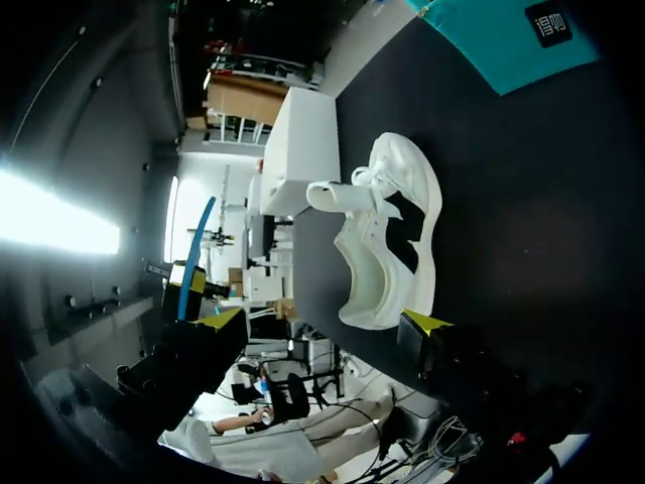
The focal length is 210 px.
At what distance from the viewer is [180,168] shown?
404.3 cm

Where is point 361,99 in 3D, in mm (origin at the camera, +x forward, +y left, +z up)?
(434, -90, 335)

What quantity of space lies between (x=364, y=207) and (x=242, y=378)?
5.278 meters

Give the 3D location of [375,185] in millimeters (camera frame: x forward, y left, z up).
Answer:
(252, -63, 65)

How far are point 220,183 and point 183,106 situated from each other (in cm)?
210.5

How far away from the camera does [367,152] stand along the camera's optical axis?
0.417 m

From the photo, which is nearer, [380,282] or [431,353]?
[431,353]

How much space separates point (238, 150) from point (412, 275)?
5.294m

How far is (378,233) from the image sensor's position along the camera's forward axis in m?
0.236

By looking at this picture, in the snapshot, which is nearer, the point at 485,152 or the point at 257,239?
the point at 485,152

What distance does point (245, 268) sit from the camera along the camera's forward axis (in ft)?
9.603

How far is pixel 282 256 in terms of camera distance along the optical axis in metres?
3.821

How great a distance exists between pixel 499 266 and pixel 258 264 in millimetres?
3343

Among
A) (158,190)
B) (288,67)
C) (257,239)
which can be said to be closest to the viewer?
(257,239)

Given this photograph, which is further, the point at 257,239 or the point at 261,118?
the point at 261,118

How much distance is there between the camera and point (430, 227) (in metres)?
0.261

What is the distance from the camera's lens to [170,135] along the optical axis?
145.29 inches

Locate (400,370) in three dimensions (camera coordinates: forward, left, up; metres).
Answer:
(0.298, -0.132, -0.228)

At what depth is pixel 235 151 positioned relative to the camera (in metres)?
4.535

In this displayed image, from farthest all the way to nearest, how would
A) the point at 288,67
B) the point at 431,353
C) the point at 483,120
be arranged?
1. the point at 288,67
2. the point at 483,120
3. the point at 431,353

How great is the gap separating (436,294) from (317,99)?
1.886 ft

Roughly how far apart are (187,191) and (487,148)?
17.115ft

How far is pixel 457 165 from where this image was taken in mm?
231
